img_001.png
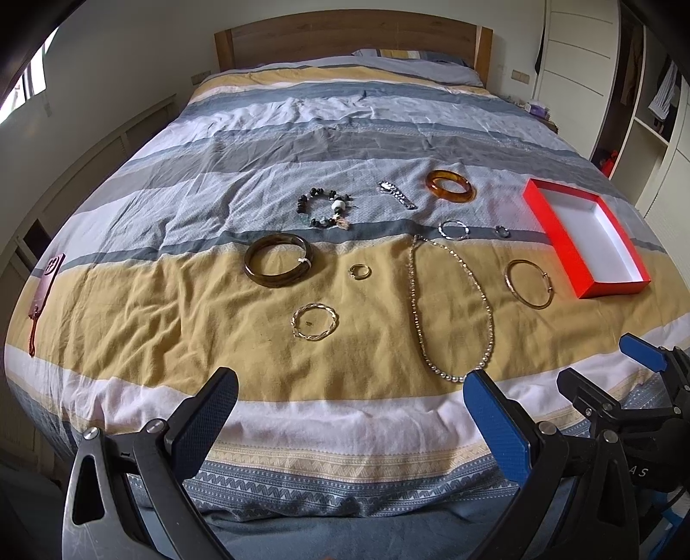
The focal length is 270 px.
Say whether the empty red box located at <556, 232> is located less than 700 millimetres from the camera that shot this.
yes
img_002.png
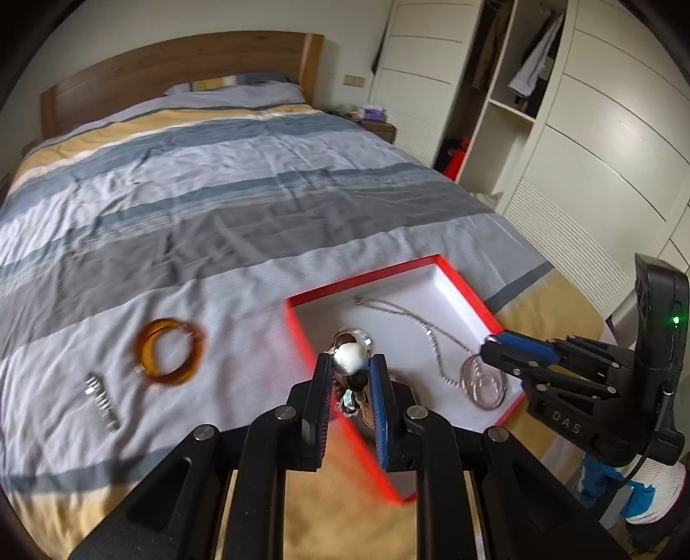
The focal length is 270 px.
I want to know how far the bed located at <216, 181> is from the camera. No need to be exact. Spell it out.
four hundred fifty-seven millimetres
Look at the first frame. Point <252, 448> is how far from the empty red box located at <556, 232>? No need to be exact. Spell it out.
four hundred twenty-seven millimetres
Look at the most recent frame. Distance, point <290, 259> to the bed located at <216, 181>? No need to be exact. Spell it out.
two hundred ninety-eight millimetres
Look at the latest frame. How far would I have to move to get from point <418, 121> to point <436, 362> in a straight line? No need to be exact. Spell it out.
one thousand six hundred thirty-three millimetres
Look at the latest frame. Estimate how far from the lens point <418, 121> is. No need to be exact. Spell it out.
one thousand three hundred eighty millimetres
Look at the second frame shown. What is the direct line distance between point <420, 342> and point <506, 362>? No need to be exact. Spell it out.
one hundred twenty-six millimetres
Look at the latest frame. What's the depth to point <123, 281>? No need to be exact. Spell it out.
two hundred fifty-three millimetres
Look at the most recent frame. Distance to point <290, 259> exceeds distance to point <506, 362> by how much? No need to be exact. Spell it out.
one hundred sixty-nine millimetres
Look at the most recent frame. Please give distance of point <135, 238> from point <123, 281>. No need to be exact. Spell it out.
one hundred four millimetres
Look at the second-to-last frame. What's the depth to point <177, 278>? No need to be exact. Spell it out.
two hundred sixty-three millimetres
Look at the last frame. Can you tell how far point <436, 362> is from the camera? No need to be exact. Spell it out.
two hundred seventy-one millimetres
